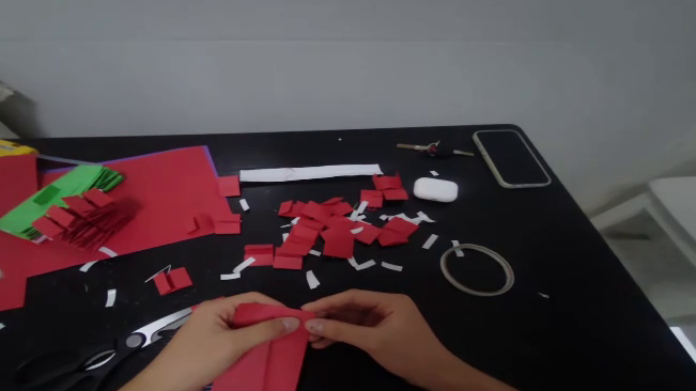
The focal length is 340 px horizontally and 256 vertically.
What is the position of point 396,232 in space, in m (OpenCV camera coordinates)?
(0.061, 0.064, 0.443)

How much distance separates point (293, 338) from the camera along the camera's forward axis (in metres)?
0.28

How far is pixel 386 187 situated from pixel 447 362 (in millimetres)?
306

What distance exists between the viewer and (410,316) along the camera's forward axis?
11.41 inches

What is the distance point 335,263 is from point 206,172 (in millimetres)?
259

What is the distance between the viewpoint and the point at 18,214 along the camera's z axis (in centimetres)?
38.0

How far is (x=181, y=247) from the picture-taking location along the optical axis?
39.1 centimetres

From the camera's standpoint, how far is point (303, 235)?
419 mm

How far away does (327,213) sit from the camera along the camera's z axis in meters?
0.45

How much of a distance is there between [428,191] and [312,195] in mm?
161

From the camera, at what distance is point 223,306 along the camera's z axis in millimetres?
280

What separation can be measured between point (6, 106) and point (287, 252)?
70.3 centimetres

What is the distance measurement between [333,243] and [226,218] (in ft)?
0.48

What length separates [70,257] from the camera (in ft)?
1.19

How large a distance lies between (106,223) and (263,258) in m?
0.20

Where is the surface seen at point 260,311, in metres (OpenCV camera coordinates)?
(-0.080, 0.140, 0.287)

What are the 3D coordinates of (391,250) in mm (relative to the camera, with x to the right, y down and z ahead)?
(53, 92, 425)

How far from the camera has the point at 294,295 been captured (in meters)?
0.36
